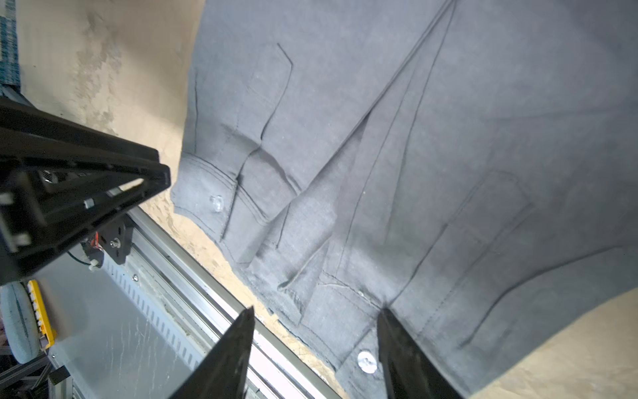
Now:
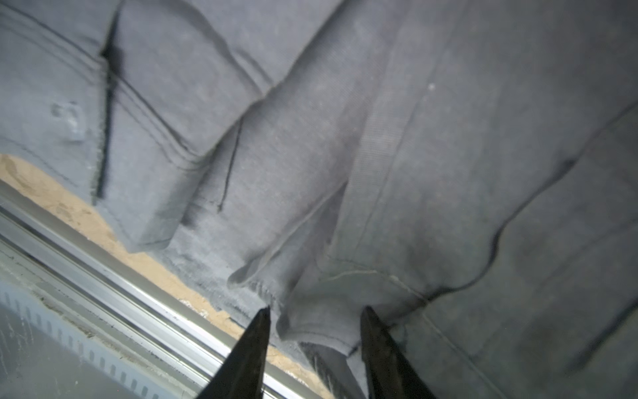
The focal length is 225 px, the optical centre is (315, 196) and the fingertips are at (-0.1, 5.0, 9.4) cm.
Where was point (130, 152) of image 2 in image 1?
[240, 218]
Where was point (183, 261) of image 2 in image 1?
[254, 278]
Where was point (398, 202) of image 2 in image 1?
[358, 244]
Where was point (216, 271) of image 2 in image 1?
[272, 286]
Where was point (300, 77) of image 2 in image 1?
[317, 184]
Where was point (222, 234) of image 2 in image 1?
[277, 262]
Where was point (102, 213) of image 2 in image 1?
[222, 246]
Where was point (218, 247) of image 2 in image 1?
[274, 270]
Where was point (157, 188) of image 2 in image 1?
[250, 234]
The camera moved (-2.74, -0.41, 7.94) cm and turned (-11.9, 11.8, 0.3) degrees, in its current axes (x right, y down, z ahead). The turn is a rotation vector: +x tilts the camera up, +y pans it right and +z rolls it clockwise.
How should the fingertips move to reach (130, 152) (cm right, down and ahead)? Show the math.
Match in image 1: (240, 218)
Lens distortion: small
With the camera's turn undone = (240, 218) rotated by (11.9, -11.8, -0.3) degrees = (184, 171)
Parallax in x = 184 - 130 = 54 px
Pixels from centre = 184 - 315 = -131 px
Depth = (focal length · move right - pixels from centre · move ahead) / parallax = (225 · (-2.74) - (-131) · 7.94) / 54 = (-616.5 - (-1040.14)) / 54 = 423.64 / 54 = 7.8 cm
Right of the camera = (x - centre x) · depth / focal length = (130 - 315) · 7.8 / 225 = -6.4 cm
Down from the camera = (y - centre y) · depth / focal length = (152 - 196) · 7.8 / 225 = -1.5 cm
From the fingertips = (right, down, depth) - fingertips = (-6.4, -1.5, 7.8) - (-0.1, 5.0, 9.4) = (-6.3, -6.5, -1.6) cm
Is that point where the fingertips would close? no
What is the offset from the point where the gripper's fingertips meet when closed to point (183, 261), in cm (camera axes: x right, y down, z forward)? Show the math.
Match in image 1: (254, 278)
Lens distortion: small, but non-square pixels can throw off triangulation
Estimated depth ≈ 12.4 cm
Right of the camera ≈ -7.3 cm
Down from the camera ≈ 3.3 cm
From the fingertips = (right, down, depth) - fingertips = (-7.3, 3.3, 12.4) - (-0.1, 5.0, 9.4) = (-7.2, -1.7, 3.0) cm
Is that point where the fingertips would close? no
